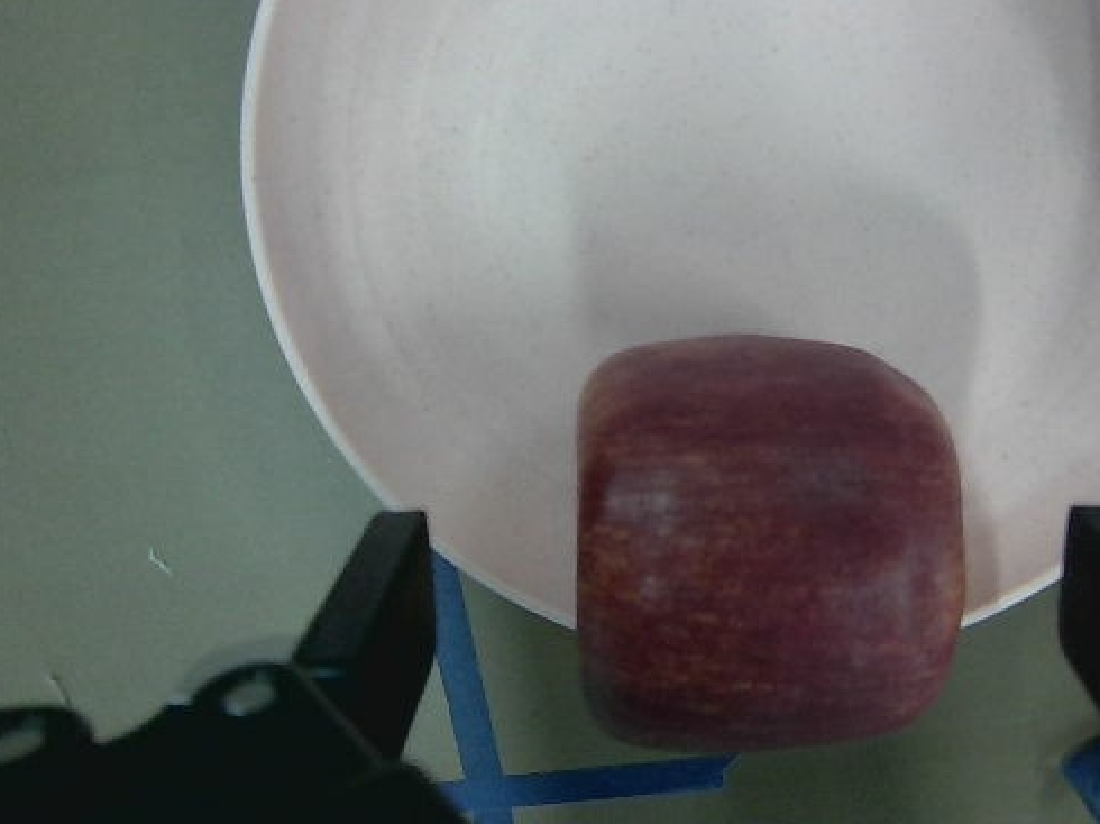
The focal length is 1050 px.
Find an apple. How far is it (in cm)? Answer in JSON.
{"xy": [773, 548], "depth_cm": 15.4}
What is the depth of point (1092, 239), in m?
0.216
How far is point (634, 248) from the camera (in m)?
0.222
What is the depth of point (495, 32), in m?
0.210
